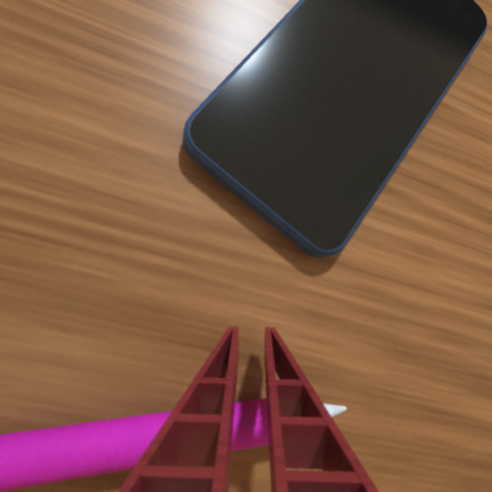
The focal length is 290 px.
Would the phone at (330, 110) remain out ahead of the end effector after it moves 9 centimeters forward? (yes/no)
No.
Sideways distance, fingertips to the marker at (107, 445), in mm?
My estimate is 37 millimeters to the left.
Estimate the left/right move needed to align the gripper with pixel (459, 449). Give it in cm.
Looks like 7.9 centimeters to the right.
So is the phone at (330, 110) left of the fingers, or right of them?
Right for the phone at (330, 110).
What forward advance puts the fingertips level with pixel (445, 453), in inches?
Roughly 0.3 inches.
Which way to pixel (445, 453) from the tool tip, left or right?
Pretty sure it's right.
